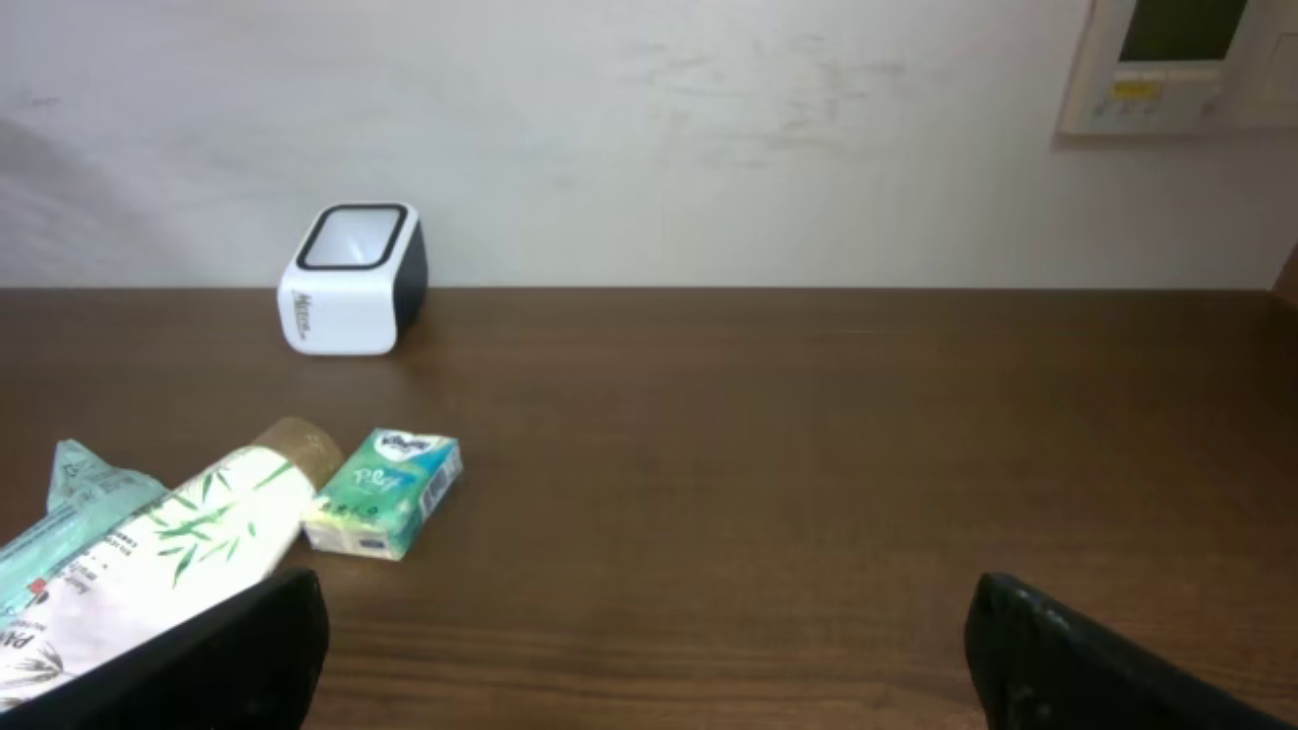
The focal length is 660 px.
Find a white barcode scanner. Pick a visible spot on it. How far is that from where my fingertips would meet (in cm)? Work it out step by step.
Where the fingertips would meet: at (641, 604), depth ≈ 9.5 cm
White barcode scanner: at (349, 256), depth ≈ 51.7 cm
Forward = object depth - fingertip depth = 51.7 - 9.5 = 42.2 cm
Right of the fingertips ≈ -23.1 cm
Down from the fingertips ≈ -11.8 cm
Total distance = sqrt(forward^2 + right^2 + down^2) = sqrt(42.2^2 + (-23.1)^2 + (-11.8)^2) = 49.5 cm
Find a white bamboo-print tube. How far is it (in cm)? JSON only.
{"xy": [187, 532], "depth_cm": 29.0}
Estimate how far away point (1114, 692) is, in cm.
6.6
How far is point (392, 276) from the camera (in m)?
0.50
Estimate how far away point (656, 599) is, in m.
0.31
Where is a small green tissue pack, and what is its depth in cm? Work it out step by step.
Location: (386, 493)
Edge pixels: (342, 553), (421, 435)
Span in pixels = sqrt((421 - 342)^2 + (553 - 435)^2) = 142 px
True span ≈ 7.3 cm
Distance from the camera = focal length * true span / span in pixels = 660 * 7.3 / 142 = 33.9 cm
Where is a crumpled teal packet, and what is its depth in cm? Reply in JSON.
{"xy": [65, 520], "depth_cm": 28.6}
